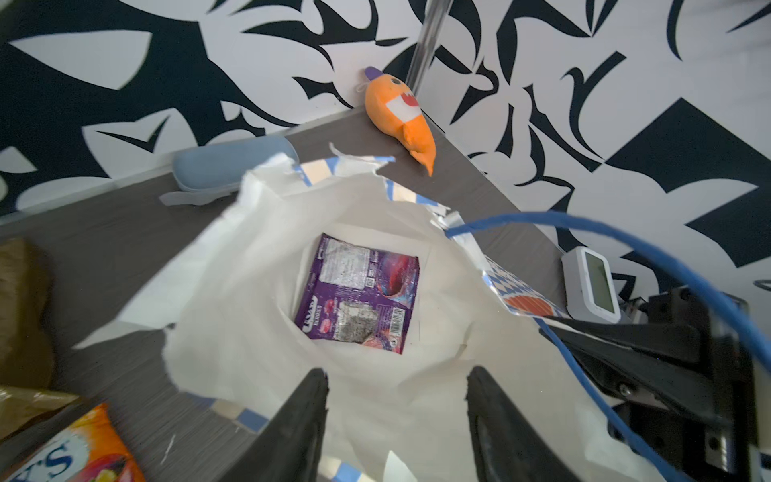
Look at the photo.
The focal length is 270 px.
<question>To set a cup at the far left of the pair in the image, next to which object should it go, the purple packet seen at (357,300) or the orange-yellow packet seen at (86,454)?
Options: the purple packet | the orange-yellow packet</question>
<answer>the orange-yellow packet</answer>
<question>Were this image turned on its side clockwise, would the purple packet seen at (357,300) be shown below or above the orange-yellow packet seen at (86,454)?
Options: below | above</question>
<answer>below</answer>
